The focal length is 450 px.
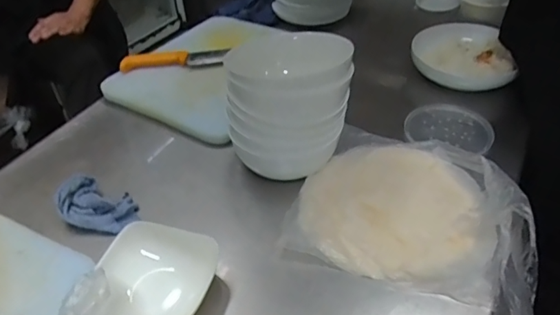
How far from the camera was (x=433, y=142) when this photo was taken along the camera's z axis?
726mm

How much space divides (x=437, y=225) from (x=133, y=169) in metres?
0.492

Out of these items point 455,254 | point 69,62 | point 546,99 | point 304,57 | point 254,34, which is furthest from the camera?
point 69,62

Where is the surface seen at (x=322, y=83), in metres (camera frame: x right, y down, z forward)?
(0.059, -0.101, 0.616)

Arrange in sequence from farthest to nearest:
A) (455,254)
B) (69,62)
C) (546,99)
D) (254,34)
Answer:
(69,62), (254,34), (546,99), (455,254)

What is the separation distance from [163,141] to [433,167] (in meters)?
0.461

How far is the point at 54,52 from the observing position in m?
1.130

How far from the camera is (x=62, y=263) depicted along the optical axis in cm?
58.4

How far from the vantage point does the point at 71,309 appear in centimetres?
47.6

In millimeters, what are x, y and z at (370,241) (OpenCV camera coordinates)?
(123, 115, 616)

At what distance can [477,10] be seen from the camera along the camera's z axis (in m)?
1.075

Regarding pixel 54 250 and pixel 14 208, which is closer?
pixel 54 250

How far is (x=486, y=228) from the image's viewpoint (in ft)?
1.957

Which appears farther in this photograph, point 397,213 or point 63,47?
point 63,47

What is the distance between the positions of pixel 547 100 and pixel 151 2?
1.682 metres

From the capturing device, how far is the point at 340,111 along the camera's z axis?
2.243ft

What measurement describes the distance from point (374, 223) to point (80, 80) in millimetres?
863

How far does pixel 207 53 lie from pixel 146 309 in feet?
2.035

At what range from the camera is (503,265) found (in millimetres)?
554

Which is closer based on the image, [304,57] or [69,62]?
[304,57]

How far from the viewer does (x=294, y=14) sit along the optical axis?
112.6cm

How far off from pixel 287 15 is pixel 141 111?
46.8cm

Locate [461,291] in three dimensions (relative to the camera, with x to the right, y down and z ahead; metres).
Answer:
(0.224, 0.165, 0.558)
